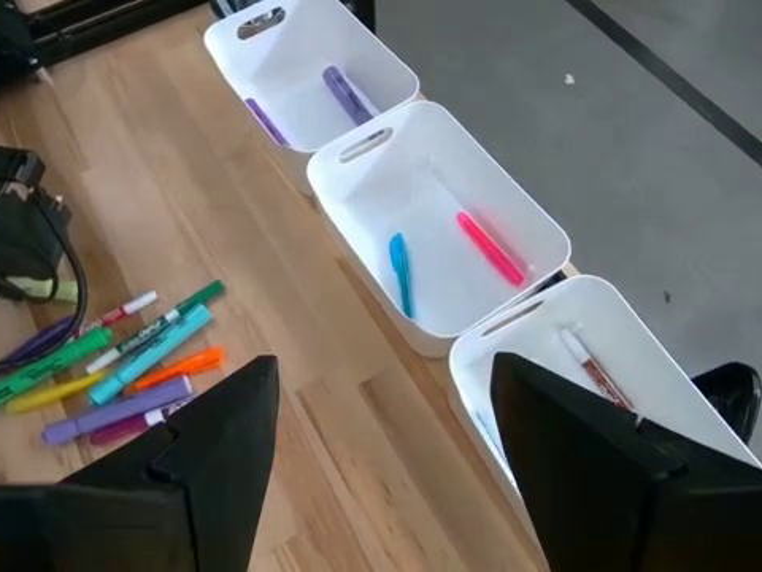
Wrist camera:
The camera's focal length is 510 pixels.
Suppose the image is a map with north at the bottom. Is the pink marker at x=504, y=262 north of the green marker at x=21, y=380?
No.
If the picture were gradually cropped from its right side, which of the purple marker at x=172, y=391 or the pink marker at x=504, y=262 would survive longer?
The purple marker.
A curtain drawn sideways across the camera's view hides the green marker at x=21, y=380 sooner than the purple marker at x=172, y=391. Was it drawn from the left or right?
Left.
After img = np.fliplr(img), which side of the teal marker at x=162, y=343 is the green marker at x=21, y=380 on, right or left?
Right.
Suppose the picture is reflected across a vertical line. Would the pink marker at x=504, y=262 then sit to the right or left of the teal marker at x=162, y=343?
Left.
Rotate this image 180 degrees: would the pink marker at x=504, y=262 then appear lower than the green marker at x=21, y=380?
Yes.
